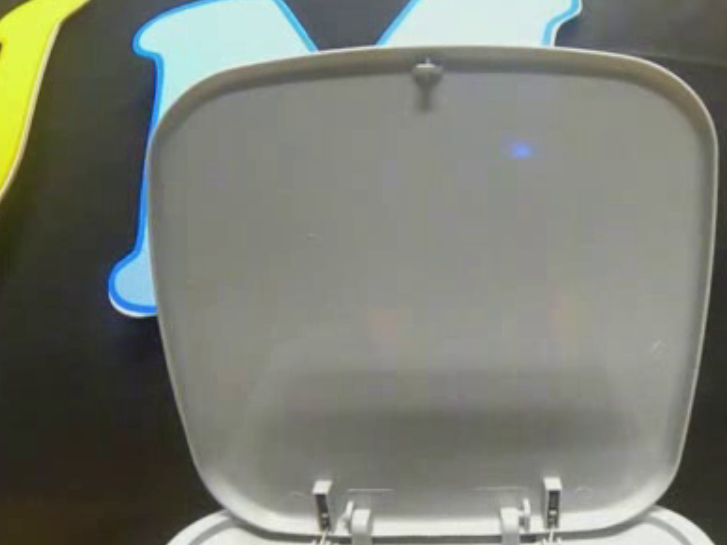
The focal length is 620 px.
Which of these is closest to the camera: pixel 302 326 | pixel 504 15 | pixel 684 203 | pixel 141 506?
pixel 684 203

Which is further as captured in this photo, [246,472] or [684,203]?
[246,472]

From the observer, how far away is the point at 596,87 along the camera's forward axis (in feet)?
0.569

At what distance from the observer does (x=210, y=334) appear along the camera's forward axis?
21.2 centimetres

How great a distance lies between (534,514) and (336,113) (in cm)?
17.9

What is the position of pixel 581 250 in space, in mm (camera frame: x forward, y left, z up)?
(182, -68, 10)

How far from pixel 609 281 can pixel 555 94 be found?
72 millimetres

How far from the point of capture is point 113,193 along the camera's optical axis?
0.469m

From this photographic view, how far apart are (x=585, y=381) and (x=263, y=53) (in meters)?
0.387

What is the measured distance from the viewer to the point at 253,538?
220 millimetres

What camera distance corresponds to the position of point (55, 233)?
47.5 cm

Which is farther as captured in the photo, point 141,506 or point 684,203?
point 141,506

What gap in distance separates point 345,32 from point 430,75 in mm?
299

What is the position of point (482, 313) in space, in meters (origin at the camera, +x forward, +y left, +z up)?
(0.193, -0.039, -0.015)

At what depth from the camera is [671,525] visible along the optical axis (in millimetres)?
179

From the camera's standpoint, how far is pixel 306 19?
1.459ft

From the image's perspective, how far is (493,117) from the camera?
182mm

